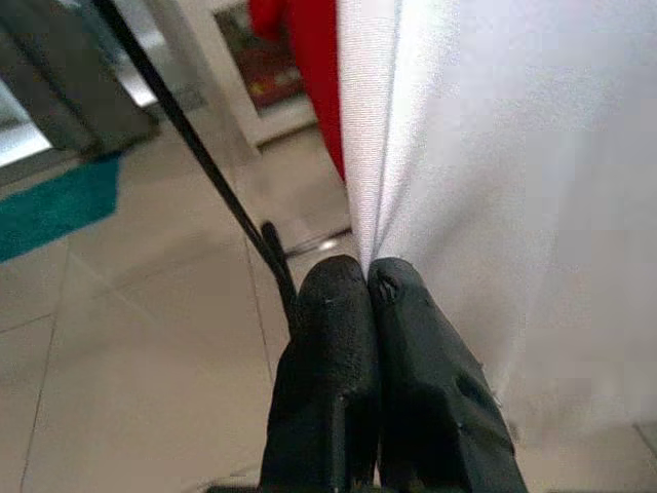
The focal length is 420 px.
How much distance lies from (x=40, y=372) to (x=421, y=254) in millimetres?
1113

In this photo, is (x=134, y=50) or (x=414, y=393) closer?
(x=414, y=393)

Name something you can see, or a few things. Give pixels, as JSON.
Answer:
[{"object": "white fabric", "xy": [494, 185]}]

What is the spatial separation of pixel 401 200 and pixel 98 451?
0.972 m

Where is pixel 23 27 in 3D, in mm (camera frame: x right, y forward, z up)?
(-733, 982, 521)

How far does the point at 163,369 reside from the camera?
2.876 ft

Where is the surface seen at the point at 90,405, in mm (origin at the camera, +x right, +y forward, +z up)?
(-510, 873, -334)

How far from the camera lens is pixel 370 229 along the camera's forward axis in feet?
0.288

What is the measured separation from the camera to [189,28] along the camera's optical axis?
3.047 ft

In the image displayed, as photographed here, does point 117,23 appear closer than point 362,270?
No

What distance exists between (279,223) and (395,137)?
93.7cm

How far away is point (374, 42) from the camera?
8.0 centimetres

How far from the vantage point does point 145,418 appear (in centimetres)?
83.6

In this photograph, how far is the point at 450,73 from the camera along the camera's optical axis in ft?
0.308

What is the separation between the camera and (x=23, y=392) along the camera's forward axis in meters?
0.922

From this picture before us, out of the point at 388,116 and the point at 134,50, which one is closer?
the point at 388,116

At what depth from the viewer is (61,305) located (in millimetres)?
1024
